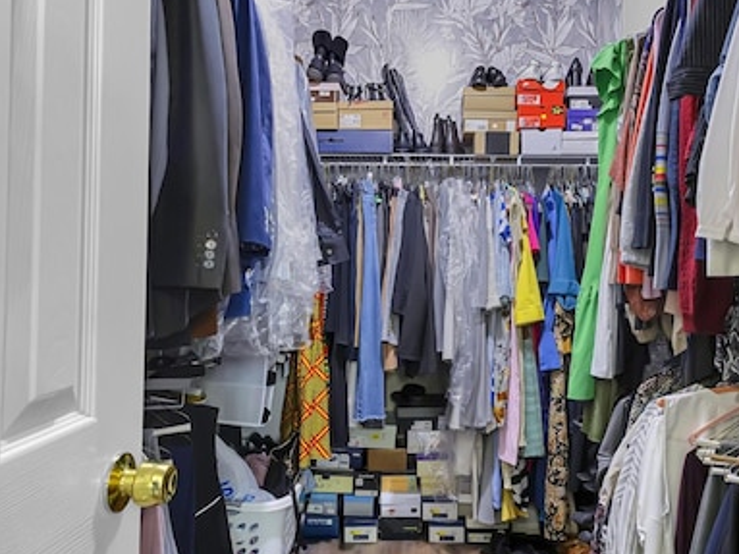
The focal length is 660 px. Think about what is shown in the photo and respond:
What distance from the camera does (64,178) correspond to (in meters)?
0.56

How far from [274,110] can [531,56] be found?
2109 mm

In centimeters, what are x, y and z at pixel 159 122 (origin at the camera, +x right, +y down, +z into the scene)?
(-30, -22, 96)

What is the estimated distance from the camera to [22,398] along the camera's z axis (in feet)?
1.67

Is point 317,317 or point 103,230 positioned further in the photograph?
point 317,317

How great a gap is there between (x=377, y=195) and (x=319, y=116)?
0.42 m

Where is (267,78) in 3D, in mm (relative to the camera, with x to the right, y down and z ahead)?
(-208, -409, 1370)

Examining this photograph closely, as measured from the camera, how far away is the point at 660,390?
1.83m

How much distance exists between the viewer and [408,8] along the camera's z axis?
323 centimetres

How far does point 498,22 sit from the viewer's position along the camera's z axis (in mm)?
3195

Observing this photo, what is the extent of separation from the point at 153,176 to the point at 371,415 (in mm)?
1897

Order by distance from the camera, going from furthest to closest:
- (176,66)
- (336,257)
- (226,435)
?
(226,435) → (336,257) → (176,66)

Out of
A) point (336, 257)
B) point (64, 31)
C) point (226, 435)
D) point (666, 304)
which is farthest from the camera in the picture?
point (226, 435)

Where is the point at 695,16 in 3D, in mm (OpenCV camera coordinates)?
(648, -517, 1268)

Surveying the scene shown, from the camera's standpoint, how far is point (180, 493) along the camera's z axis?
4.73ft

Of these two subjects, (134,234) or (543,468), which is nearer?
(134,234)

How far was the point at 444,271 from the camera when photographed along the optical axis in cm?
269

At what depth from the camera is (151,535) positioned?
1.20 meters

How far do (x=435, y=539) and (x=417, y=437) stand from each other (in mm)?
443

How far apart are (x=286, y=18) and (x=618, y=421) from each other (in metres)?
1.49

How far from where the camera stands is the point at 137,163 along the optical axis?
70cm

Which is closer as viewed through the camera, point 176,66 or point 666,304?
point 176,66

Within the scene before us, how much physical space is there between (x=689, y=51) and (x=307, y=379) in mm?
1897
